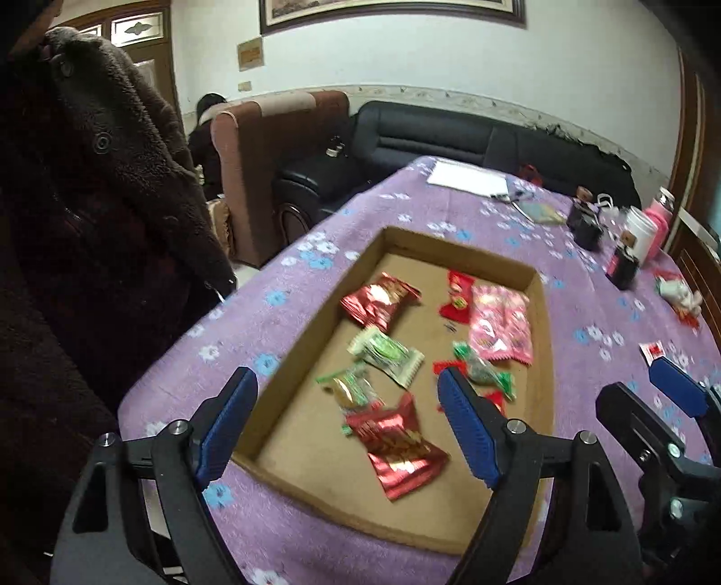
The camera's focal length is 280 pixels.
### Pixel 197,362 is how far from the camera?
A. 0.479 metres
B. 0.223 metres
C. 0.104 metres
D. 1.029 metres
B

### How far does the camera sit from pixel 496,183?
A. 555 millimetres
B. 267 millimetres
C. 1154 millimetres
A

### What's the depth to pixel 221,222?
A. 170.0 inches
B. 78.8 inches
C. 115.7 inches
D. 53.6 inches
D

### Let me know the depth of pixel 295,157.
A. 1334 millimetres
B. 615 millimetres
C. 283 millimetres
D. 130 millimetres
A

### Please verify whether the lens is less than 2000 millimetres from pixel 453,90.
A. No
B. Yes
B

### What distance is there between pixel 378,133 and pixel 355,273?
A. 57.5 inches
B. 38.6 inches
A

